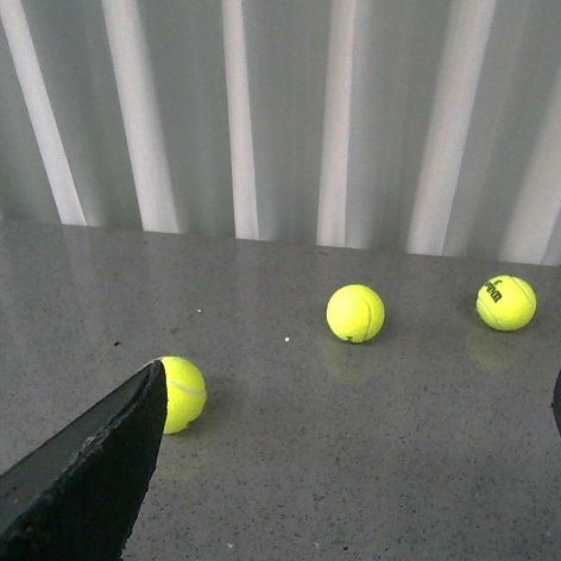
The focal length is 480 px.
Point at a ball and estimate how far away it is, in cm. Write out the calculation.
Pixel: (505, 296)
Edge pixels: (477, 303), (536, 303)
Size in pixels = 536 - 477 = 59 px
True size: about 6.8 cm
Distance = focal length * true size / size in pixels = 480 * 6.8 / 59 = 55.3 cm
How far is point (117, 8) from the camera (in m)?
0.598
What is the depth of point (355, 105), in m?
0.642
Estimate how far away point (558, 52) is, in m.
0.601
